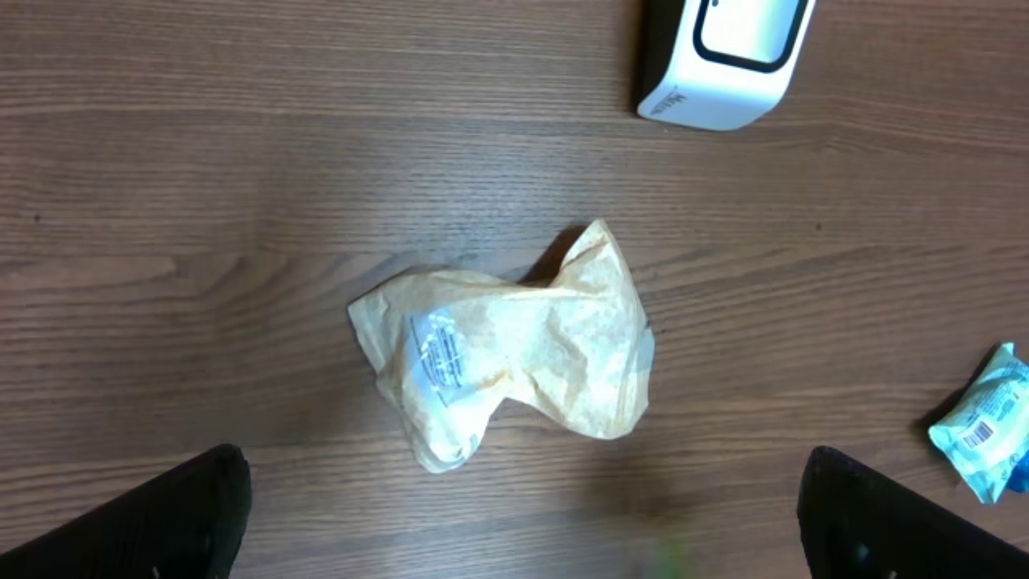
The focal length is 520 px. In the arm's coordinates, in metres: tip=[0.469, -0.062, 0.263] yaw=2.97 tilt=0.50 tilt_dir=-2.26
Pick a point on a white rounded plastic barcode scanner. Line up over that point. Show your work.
White rounded plastic barcode scanner: pixel (724, 42)
Going straight down, the gripper lands at: (417, 335)
Error right in the image ≈ 0.186 m
Error up in the image ≈ 0.185 m
Image right, in the arm's axes = (cos(yaw), sin(yaw)) = (cos(2.97), sin(2.97)) = (-0.985, 0.171)
Image up, in the arm's axes = (-sin(yaw), cos(yaw)) = (-0.171, -0.985)
Move = error right × image right + error up × image up = 0.186 × (-0.985, 0.171) + 0.185 × (-0.171, -0.985) = (-0.215, -0.150) m
Goal = tip + move = (0.469, -0.062) + (-0.215, -0.150) = (0.254, -0.212) m
Length of the move = √((-0.215)² + (-0.150)²) = 0.262 m
Lined up to begin with (within 0.02 m)? 0.262 ≥ 0.02, so no
